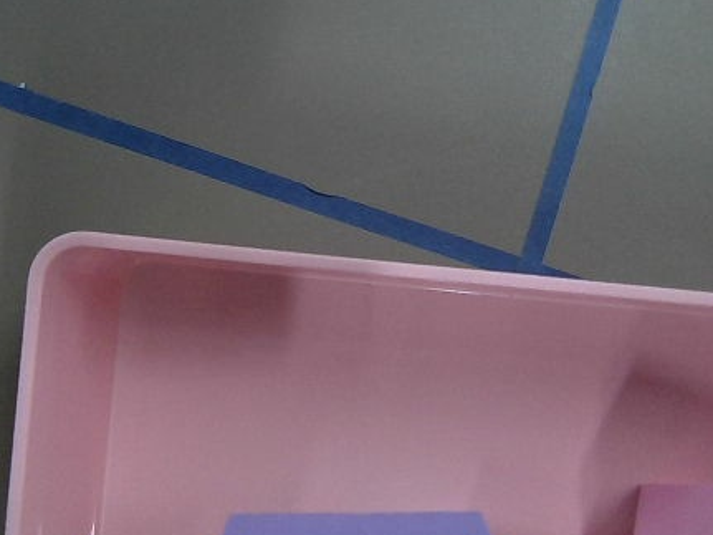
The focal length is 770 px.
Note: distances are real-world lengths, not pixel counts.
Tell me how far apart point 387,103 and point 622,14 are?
0.359 ft

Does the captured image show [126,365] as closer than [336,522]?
No

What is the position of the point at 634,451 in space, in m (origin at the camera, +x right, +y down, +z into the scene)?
(0.120, 0.079, 0.344)

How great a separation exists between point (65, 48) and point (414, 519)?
0.809 feet

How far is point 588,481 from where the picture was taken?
1.121 feet

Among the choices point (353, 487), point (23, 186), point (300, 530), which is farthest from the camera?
point (353, 487)

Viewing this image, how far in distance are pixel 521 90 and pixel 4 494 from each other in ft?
0.90

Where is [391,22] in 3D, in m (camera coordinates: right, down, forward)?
(0.015, -0.104, 0.323)

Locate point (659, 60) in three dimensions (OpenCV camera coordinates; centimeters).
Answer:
(13.1, -9.0, 34.0)

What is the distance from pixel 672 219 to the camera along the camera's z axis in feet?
1.13

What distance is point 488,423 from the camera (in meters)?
0.33

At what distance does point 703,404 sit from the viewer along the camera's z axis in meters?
0.35

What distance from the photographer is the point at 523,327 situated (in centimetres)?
33.4

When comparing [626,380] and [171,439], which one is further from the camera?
[626,380]

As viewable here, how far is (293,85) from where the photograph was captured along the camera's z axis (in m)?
0.32

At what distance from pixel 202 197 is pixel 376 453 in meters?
0.13

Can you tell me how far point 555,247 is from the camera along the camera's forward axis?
337 mm

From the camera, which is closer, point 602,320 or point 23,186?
point 23,186

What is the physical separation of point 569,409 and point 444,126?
0.436ft

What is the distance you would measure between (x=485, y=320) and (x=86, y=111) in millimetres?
188

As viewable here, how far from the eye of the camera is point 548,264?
1.106 ft

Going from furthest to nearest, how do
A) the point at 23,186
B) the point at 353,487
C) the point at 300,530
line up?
1. the point at 353,487
2. the point at 23,186
3. the point at 300,530

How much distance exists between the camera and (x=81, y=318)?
0.26 m
